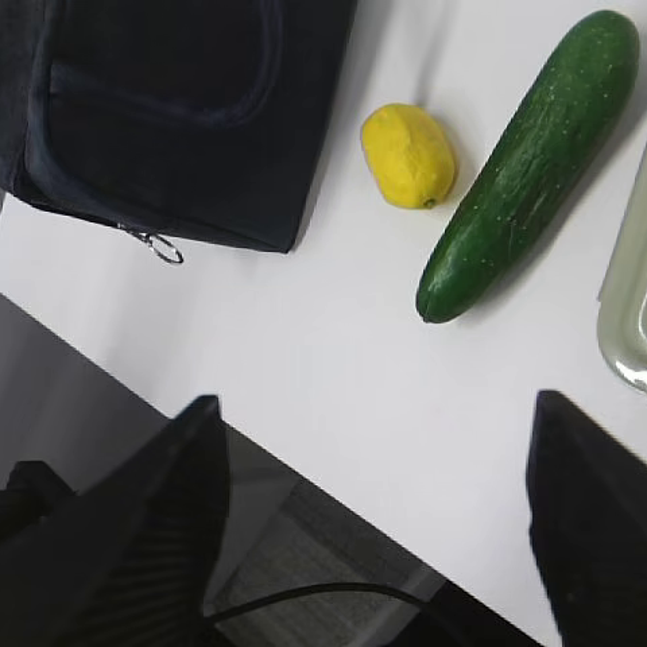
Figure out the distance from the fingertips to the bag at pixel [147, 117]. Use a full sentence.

From the fingertips, the distance to the bag at pixel [147, 117] comes to 27 cm.

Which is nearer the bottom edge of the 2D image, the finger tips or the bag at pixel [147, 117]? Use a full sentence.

The finger tips are closer to the bottom edge than the bag at pixel [147, 117].

